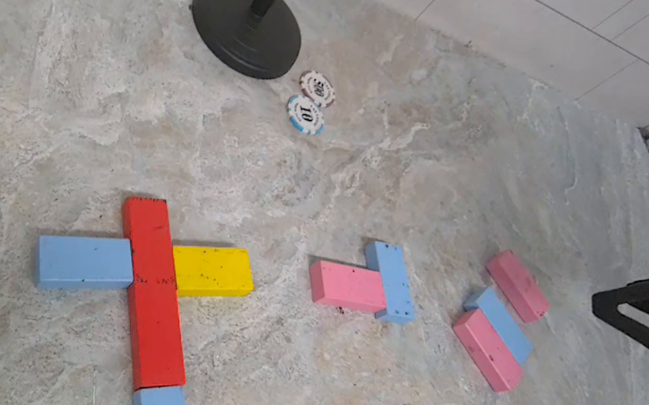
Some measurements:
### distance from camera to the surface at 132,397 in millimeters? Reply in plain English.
Around 298 millimeters.

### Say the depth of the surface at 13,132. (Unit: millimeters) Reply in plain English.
Looks like 315 millimeters.

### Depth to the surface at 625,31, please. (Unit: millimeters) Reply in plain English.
Close to 807 millimeters.

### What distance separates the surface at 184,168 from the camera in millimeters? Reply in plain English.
391 millimeters or so.

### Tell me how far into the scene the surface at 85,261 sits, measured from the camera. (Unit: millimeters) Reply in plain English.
About 296 millimeters from the camera.

